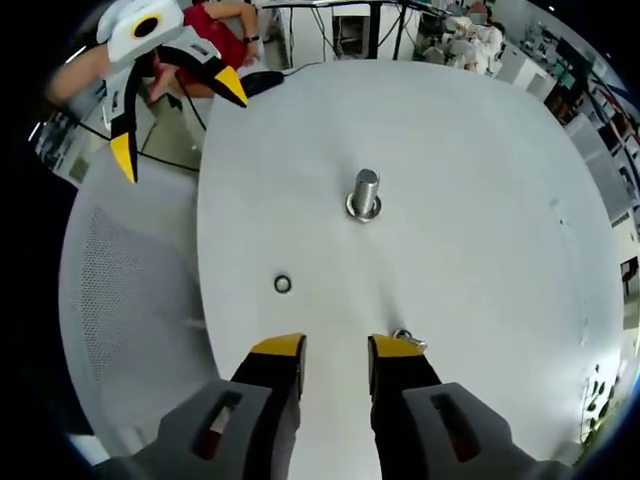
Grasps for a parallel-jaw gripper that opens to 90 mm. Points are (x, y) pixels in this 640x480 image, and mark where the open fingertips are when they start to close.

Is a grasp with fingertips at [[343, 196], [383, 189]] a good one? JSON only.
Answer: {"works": true}

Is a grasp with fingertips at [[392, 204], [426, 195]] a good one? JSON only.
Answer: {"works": false, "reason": "misses"}

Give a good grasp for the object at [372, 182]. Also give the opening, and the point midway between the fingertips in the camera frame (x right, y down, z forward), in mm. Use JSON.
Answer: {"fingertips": [[338, 199], [390, 195]], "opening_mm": 50, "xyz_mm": [34, -44, 192]}

